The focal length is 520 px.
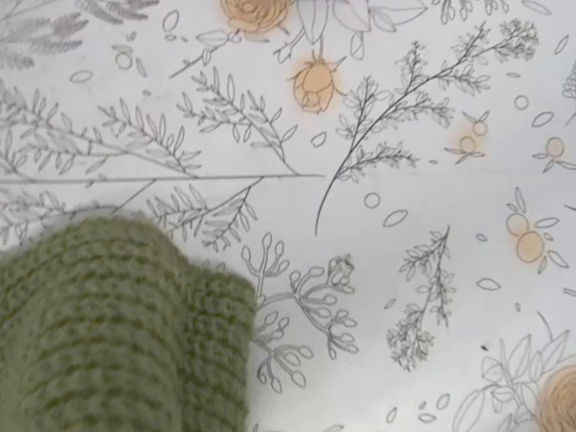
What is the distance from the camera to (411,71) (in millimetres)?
223

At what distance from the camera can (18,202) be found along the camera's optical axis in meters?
0.17

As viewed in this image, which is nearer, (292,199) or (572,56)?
(292,199)

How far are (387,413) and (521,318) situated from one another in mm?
67

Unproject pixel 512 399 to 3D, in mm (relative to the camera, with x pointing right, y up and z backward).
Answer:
(87, -68, -213)

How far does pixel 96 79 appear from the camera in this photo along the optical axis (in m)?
0.19

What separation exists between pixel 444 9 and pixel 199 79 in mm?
109

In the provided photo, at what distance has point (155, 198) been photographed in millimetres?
186

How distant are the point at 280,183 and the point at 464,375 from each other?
0.10 metres

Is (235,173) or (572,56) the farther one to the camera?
(572,56)

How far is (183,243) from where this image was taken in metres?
0.19

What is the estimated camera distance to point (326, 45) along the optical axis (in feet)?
0.70

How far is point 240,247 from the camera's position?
19.2cm

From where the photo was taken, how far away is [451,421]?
205 mm

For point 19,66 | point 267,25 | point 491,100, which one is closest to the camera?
point 19,66

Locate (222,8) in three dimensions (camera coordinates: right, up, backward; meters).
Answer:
(-0.027, 0.075, -0.205)

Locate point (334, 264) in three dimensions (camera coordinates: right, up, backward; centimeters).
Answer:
(1.7, -1.8, -20.1)

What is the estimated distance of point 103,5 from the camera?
19.2 centimetres

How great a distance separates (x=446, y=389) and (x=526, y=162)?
0.310 ft

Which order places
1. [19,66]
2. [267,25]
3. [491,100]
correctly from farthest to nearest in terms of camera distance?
[491,100]
[267,25]
[19,66]

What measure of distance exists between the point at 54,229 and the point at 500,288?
17.4 cm

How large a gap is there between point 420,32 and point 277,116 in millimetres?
72

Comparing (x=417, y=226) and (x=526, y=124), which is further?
(x=526, y=124)
